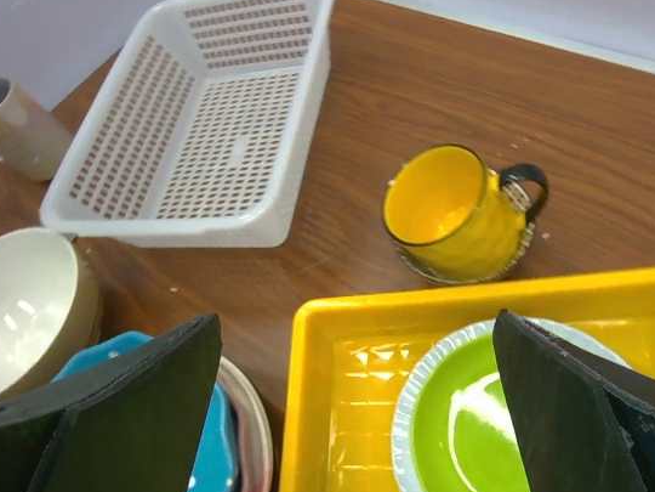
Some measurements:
the spot at pixel x=616, y=348 z distance from camera	35.1 centimeters.
front-most of the spot at pixel x=279, y=158, the spot at pixel x=131, y=89	The spot at pixel x=279, y=158.
nearer the camera, the spot at pixel x=305, y=425 or the spot at pixel x=238, y=152	The spot at pixel x=305, y=425.
range to the spot at pixel x=7, y=101	61.1 centimeters.
the spot at pixel x=305, y=425 ↔ the spot at pixel x=7, y=101 distance	54.8 centimeters.
the spot at pixel x=535, y=232 z-depth	42.7 centimeters.
